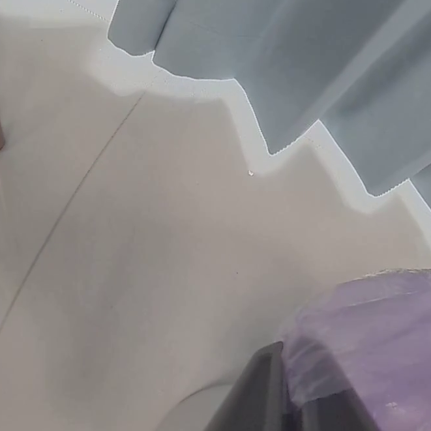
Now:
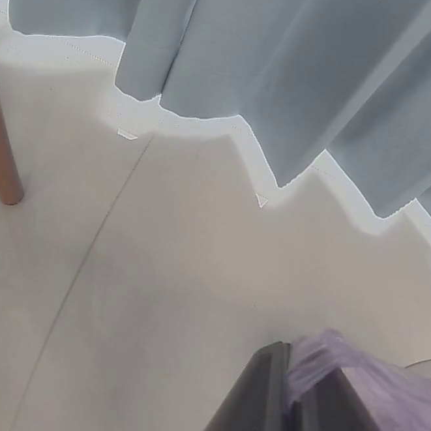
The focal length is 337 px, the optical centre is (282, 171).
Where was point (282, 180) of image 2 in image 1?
[273, 148]
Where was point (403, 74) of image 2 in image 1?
[405, 47]
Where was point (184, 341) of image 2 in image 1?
[161, 305]
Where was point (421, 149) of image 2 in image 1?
[419, 126]
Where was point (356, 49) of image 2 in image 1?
[359, 13]
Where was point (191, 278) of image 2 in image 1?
[172, 241]
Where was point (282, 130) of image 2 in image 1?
[276, 96]
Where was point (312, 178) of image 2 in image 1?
[304, 149]
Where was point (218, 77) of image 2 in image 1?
[214, 36]
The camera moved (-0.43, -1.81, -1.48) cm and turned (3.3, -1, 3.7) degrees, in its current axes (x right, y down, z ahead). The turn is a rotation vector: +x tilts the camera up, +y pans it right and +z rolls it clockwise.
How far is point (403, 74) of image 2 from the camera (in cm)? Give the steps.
In image 1: (405, 47)
Lens distortion: too large to triangulate
Estimated depth ≈ 46.0 cm
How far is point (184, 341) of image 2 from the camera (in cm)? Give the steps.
In image 1: (161, 305)
Lens distortion: too large to triangulate
Estimated depth ≈ 32.5 cm
